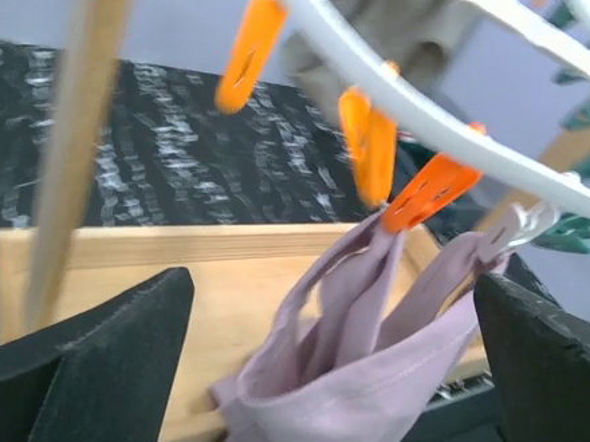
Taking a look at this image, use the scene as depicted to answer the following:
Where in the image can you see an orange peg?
[425,198]

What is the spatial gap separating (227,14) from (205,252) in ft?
1.658

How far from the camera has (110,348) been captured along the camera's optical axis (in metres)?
0.097

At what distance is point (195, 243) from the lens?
64.0 centimetres

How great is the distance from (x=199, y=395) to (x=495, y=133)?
33.07 inches

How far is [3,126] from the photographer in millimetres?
680

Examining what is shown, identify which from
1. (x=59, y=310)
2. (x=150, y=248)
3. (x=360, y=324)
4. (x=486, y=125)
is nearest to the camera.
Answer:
(x=360, y=324)

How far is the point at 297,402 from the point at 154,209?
1.302ft

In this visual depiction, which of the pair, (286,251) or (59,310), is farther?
(286,251)

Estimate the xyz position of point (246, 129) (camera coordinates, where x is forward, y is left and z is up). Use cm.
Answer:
(88.9, 8.1, 15.5)

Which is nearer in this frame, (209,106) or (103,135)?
(103,135)

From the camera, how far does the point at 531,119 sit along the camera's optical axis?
100.6cm

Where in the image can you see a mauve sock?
(338, 393)

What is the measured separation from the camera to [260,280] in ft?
2.149

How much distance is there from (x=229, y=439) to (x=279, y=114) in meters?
0.645

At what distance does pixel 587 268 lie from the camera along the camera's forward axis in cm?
91.6

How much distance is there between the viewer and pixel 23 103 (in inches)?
28.41

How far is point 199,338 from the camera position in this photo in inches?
22.18

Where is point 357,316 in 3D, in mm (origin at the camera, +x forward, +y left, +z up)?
(367, -44, -67)
